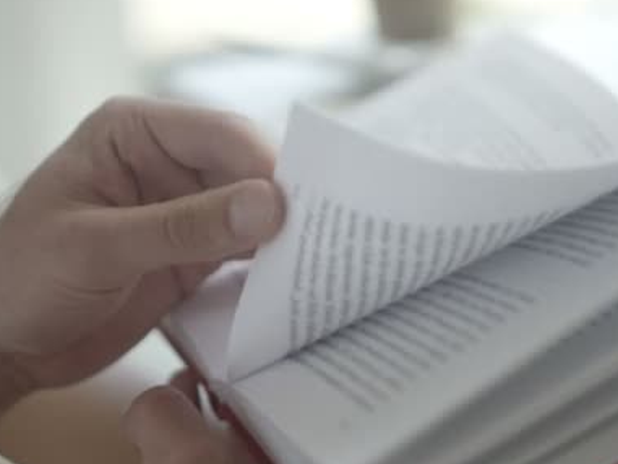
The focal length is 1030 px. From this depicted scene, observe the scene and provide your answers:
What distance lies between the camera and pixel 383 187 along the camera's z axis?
0.39 m

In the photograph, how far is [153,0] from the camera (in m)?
2.65

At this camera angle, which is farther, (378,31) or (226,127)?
(378,31)

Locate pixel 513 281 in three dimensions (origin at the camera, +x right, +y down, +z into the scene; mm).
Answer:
(80, 19, 400)

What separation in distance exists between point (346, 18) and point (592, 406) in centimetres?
222

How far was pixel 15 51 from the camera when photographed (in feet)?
5.00

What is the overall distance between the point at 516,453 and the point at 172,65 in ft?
2.35

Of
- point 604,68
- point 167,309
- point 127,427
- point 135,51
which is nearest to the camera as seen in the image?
point 127,427

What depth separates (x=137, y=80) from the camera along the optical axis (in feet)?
5.84

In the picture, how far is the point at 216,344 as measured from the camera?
473mm

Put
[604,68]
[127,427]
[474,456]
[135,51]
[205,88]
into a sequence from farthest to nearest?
[135,51] > [205,88] > [604,68] > [127,427] > [474,456]

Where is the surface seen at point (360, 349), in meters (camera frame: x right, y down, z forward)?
(0.02, 0.05, 0.41)

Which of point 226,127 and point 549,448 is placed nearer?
point 549,448

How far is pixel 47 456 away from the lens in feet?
1.78

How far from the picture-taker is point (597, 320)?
384mm

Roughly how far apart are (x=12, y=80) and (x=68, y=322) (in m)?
1.10

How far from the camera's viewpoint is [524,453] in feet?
1.19

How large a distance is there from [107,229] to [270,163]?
0.31 ft

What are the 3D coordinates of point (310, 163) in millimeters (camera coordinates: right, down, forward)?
(1, -26, 394)

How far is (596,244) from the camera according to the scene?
1.29 feet

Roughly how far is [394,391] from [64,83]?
1349mm

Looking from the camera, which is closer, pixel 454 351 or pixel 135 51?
pixel 454 351

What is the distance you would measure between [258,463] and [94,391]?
17 centimetres
